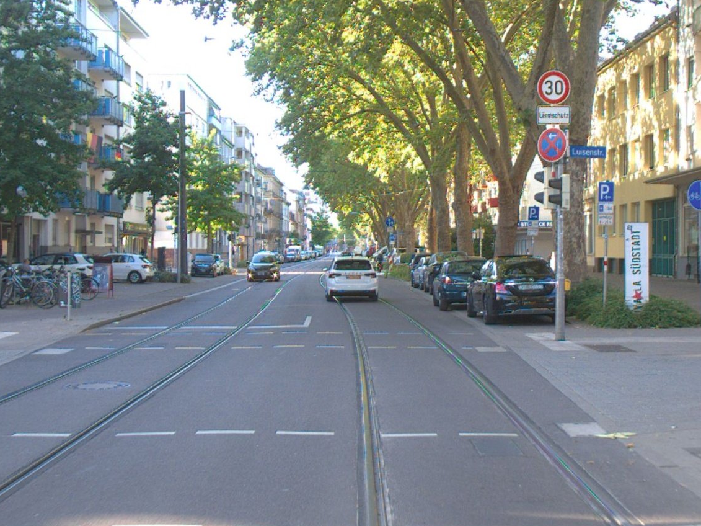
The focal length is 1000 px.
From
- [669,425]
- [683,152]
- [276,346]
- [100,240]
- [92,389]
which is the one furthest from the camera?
[100,240]

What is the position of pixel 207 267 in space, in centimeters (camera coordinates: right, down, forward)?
(-946, 31, 6656)

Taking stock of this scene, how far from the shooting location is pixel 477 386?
1187cm

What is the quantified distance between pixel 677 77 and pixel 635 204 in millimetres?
9913

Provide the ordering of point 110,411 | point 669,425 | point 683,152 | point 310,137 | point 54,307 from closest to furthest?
point 669,425 < point 110,411 < point 54,307 < point 683,152 < point 310,137

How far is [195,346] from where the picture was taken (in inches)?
671

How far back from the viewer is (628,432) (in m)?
8.44

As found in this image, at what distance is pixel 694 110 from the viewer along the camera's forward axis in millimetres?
45327

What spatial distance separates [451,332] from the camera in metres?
20.0

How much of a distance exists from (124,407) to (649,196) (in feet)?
155

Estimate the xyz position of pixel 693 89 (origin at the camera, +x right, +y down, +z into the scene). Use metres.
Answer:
(16.38, -7.90, 47.27)

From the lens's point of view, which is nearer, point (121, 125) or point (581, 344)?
point (581, 344)

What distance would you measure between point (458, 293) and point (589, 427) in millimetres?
19013

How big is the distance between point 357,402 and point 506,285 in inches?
449

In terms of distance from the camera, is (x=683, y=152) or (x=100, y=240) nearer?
(x=683, y=152)

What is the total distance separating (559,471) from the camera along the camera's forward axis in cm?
721

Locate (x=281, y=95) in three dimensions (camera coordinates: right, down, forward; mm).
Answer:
(-4852, -11137, 69943)

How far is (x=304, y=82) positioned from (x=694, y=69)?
22229 mm

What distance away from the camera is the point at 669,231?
5144 cm

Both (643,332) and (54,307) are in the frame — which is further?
(54,307)

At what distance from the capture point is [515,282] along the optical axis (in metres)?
21.5

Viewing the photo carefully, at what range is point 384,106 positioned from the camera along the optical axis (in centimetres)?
6092

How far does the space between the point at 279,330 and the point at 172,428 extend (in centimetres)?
1135
